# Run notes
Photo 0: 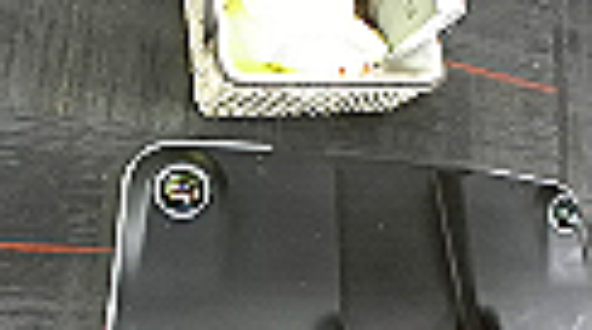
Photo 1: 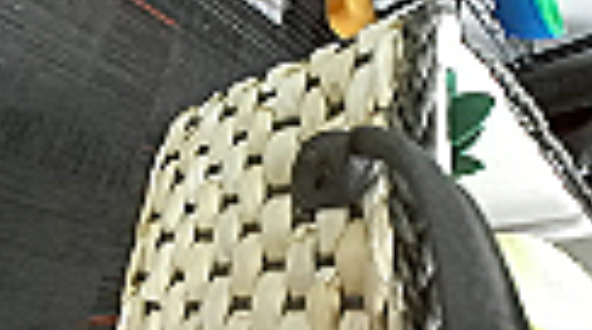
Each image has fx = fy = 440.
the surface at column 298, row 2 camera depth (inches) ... 52.1
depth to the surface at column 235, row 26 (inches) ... 44.6
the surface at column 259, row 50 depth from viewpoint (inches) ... 46.4
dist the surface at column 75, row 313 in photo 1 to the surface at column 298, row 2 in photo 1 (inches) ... 39.6
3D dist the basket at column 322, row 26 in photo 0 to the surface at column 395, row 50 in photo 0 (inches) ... 6.2
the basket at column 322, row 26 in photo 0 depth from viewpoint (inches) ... 25.3
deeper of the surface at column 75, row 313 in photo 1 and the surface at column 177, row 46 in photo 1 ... surface at column 177, row 46 in photo 1
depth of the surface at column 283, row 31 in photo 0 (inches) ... 25.0
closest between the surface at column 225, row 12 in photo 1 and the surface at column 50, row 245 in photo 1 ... surface at column 50, row 245 in photo 1
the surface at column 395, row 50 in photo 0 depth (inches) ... 28.8
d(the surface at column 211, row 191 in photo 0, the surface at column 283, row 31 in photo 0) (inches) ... 11.4
